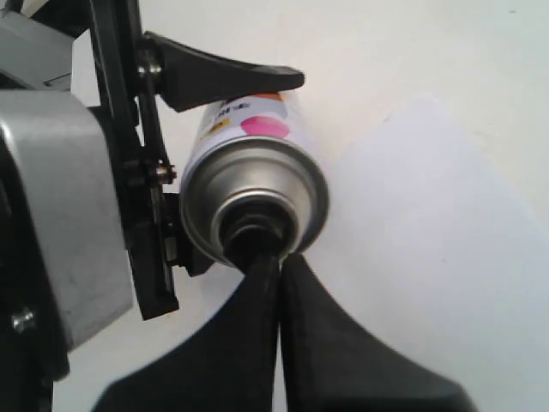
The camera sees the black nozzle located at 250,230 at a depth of 0.13 meters.
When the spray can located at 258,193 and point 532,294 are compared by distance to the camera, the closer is the spray can located at 258,193.
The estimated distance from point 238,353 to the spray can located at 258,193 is 0.08 meters.
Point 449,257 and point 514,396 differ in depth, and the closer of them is point 514,396.
